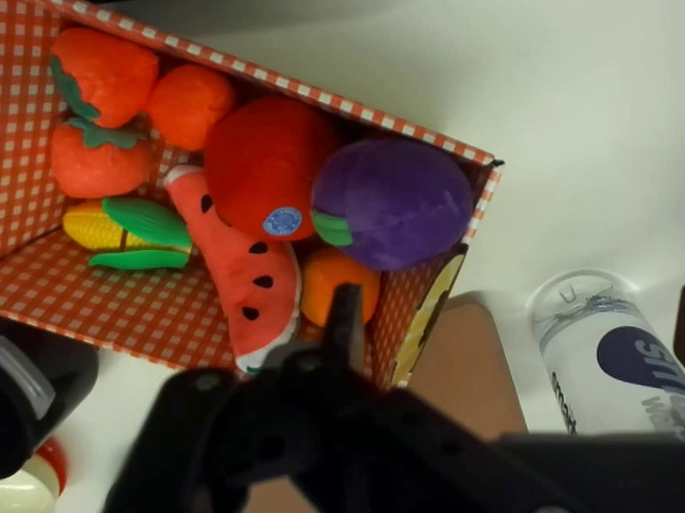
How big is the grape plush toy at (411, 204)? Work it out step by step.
Real span ≈ 8.0 cm
Edges: (312, 204), (472, 204)
Span in the image = 472 - 312 = 160 px
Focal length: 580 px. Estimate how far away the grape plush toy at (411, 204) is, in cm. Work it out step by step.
Depth = focal length × real span / span in the image = 580 × 8.0 / 160 = 29.0 cm
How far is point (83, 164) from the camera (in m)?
0.331
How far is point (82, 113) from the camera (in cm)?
32.7
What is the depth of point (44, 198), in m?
0.359
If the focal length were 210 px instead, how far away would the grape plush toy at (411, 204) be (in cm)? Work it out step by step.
Depth = focal length × real span / span in the image = 210 × 8.0 / 160 = 10.5 cm
